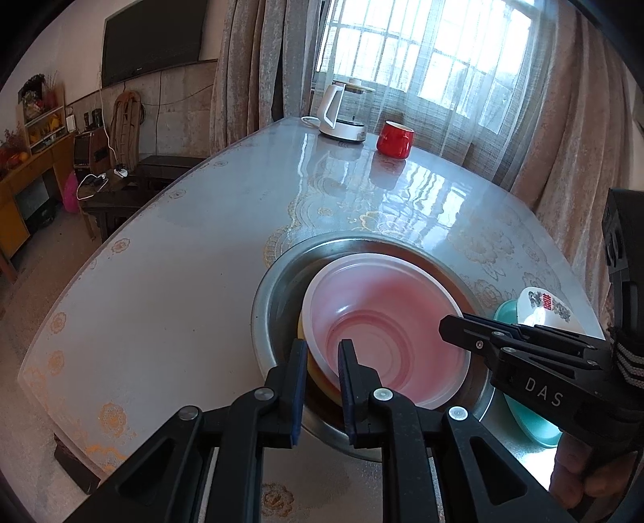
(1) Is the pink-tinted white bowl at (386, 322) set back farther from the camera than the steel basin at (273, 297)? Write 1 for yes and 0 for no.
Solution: 1
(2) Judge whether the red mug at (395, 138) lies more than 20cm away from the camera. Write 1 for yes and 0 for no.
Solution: 1
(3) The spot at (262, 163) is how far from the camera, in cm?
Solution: 40.2cm
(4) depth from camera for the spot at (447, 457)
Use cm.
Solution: 5.3cm
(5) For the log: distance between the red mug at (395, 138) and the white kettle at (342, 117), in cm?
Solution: 17.3cm
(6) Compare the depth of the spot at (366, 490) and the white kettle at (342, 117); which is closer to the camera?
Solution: the spot at (366, 490)
